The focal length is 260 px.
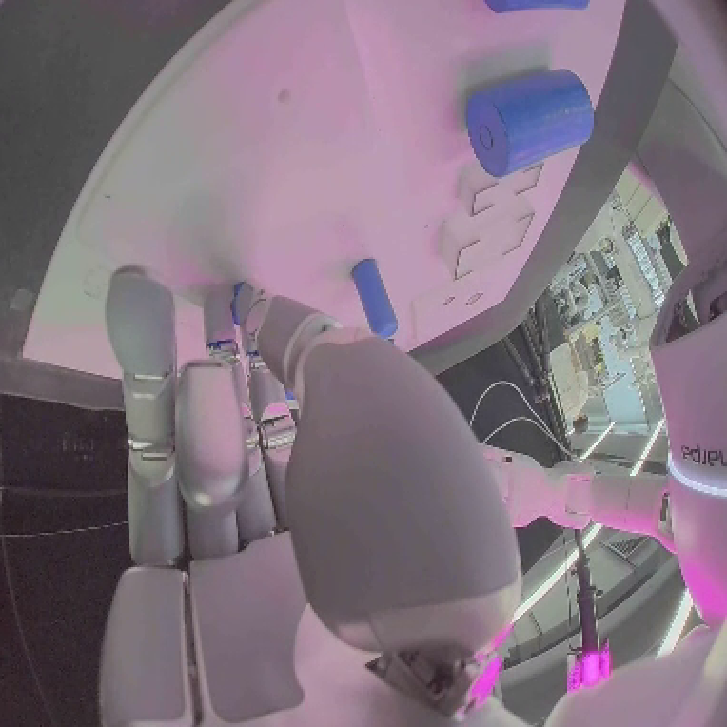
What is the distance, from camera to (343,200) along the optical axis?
119 millimetres

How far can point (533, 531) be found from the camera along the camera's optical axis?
102.8cm

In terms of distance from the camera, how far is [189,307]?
12.5cm

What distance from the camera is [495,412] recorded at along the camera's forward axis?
0.802m

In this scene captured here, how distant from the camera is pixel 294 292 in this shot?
0.161 metres

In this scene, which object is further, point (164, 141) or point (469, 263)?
point (469, 263)

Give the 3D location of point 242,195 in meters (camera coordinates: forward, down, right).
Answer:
(0.090, -0.057, -0.048)

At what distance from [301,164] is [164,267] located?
0.245ft

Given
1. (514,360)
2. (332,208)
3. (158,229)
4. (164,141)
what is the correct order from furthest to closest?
(514,360) > (332,208) > (158,229) > (164,141)

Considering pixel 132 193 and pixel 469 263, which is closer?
pixel 132 193

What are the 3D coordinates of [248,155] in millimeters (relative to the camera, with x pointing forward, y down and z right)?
(78, -63, -40)

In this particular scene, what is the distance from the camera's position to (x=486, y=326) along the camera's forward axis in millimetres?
504

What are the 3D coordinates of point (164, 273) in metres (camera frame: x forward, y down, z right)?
(0.097, -0.037, -0.094)

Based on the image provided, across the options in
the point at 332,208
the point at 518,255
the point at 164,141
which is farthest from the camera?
the point at 518,255

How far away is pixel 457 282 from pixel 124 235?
25.9 cm

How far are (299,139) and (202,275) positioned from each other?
2.87 inches

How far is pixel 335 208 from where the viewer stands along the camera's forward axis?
121mm

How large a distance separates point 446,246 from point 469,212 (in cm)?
3.5

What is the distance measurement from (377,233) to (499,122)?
0.279 feet

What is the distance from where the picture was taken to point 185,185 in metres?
0.072

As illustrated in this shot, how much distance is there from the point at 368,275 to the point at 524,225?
13.0 centimetres

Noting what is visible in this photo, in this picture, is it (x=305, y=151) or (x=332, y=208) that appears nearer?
(x=305, y=151)

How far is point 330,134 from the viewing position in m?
0.087
